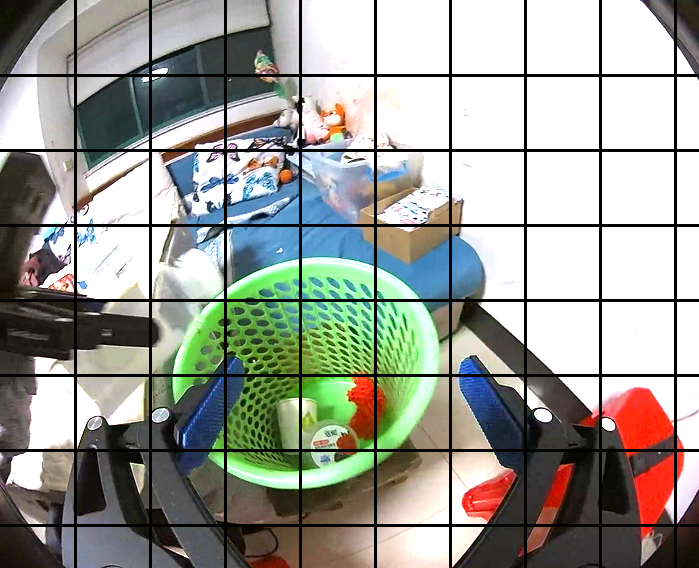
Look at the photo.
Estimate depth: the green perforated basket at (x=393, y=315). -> 30.5 cm
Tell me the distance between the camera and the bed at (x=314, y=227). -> 98.5 cm
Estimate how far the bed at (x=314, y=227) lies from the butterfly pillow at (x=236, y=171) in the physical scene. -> 83.0 cm
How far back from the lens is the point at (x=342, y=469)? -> 15.3 cm
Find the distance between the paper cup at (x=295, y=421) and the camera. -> 35.8 cm
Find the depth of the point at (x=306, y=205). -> 116.1 cm
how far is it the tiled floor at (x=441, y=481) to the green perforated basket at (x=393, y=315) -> 63.2 cm
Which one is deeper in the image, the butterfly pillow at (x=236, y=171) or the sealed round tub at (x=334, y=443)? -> the butterfly pillow
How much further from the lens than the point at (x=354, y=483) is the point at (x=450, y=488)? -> 23.4 cm
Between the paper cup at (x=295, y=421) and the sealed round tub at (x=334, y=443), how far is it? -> 7.1 cm
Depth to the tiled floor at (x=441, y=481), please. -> 58.2 cm
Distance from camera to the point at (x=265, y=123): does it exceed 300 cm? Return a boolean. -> false
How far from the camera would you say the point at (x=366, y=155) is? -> 86.1 cm
